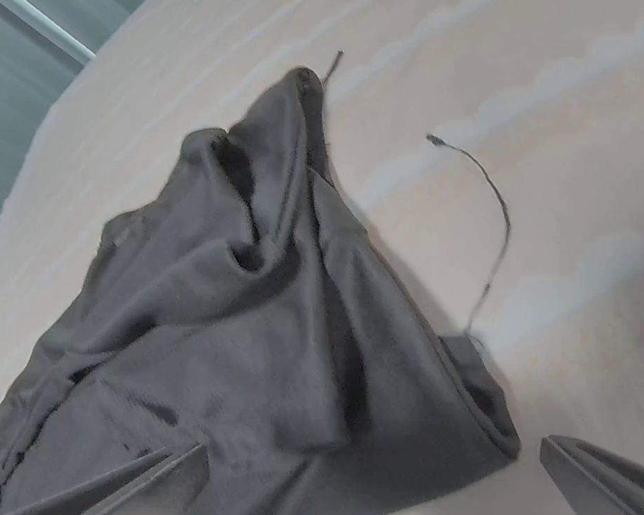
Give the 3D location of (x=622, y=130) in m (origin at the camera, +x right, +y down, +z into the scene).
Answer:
(0.107, -0.048, 0.101)

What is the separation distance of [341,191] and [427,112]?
0.054 metres

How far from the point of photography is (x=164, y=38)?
495mm

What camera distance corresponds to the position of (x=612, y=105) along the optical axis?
0.106 m

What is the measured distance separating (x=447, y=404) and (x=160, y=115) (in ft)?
1.186

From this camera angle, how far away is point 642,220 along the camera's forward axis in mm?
88

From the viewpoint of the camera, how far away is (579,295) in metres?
0.093

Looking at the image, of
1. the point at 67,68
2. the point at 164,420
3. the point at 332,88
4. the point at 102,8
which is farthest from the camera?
the point at 67,68

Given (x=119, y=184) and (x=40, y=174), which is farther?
(x=40, y=174)

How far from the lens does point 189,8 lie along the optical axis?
50.3 centimetres

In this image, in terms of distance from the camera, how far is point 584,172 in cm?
10.5

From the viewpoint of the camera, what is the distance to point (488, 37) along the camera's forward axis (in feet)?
0.492

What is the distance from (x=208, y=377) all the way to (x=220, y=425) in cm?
1.9

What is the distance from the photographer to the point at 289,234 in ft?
0.492

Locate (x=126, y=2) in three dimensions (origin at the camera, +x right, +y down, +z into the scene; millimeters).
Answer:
(-785, -985, 1162)

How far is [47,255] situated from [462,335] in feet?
1.626

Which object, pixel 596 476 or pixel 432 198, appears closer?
pixel 596 476

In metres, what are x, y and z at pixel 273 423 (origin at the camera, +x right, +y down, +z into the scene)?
(-0.018, 0.058, 0.120)

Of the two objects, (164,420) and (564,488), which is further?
(164,420)

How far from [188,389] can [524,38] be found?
0.216 meters

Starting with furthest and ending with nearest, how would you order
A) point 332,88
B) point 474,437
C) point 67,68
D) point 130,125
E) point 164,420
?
point 67,68 > point 130,125 > point 332,88 > point 164,420 > point 474,437

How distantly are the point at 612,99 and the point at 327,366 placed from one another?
0.147 metres

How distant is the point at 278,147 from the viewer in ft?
0.576
